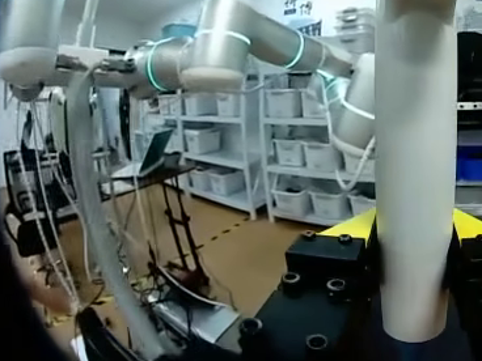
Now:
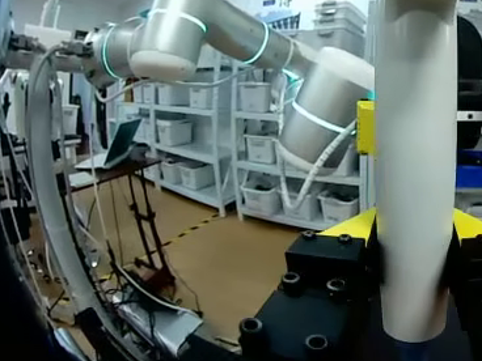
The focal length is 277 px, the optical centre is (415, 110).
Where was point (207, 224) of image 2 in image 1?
[239, 227]
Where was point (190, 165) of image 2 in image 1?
[220, 171]
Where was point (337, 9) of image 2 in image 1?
[358, 16]
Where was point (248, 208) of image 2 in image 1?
[279, 210]
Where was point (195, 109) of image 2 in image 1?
[224, 117]
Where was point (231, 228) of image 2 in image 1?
[262, 229]
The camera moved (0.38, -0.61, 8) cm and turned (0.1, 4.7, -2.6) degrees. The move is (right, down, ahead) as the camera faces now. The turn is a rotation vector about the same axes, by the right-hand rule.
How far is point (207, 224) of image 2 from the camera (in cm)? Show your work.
In image 1: (239, 227)
Lens distortion: too large to triangulate
Depth ≈ 170.6 cm
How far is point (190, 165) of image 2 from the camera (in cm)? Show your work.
In image 1: (220, 171)
Lens distortion: too large to triangulate
Depth ≈ 211.4 cm
